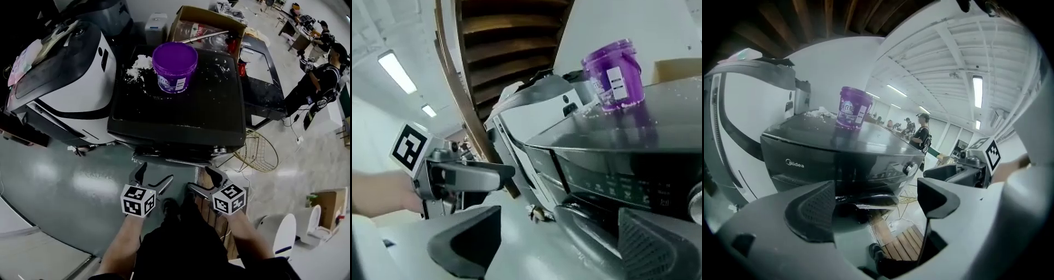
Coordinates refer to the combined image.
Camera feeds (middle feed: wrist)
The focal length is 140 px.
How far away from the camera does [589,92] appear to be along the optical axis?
1.080 metres

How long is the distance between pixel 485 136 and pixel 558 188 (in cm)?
149.0

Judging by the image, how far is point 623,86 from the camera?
0.926 feet

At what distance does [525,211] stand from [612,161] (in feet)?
4.910

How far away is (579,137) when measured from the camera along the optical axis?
0.266 meters

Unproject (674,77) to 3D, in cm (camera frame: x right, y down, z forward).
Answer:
(86.0, -40.4, 48.8)

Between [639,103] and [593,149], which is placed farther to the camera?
[639,103]

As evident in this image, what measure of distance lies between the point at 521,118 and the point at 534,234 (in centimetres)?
101.5

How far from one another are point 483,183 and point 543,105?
1.897 feet

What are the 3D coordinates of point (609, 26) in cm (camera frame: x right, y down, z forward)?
(75.9, -116.4, 97.9)

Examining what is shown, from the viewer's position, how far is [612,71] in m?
0.280

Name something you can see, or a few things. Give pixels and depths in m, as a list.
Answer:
- control panel (631, 183): 0.145 m

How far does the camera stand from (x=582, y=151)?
0.209 m

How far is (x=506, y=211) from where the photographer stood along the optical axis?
5.355 feet

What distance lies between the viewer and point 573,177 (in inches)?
10.42

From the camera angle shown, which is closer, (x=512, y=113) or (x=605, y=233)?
(x=605, y=233)

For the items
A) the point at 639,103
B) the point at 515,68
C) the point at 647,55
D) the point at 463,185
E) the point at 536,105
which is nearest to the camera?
the point at 463,185

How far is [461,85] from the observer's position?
1.611 metres
